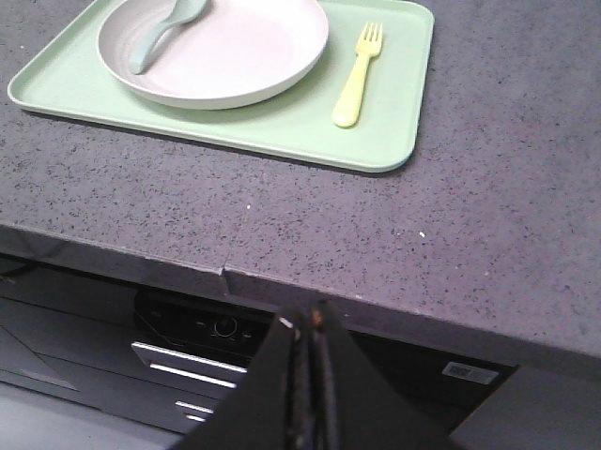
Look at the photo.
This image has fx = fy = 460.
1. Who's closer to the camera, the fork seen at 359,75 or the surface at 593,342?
Should be the surface at 593,342.
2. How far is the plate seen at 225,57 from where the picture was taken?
Estimated at 46.9 centimeters.
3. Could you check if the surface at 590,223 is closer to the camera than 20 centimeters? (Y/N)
N
